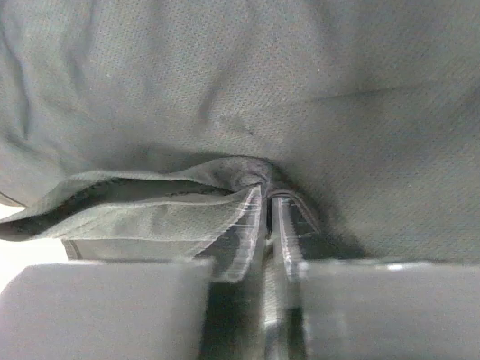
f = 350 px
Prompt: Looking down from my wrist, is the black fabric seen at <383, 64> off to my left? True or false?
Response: False.

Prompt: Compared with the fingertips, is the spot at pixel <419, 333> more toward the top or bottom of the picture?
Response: Bottom.

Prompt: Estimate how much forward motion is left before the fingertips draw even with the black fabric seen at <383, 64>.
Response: Around 0.7 inches.

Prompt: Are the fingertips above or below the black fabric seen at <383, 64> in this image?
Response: Below.

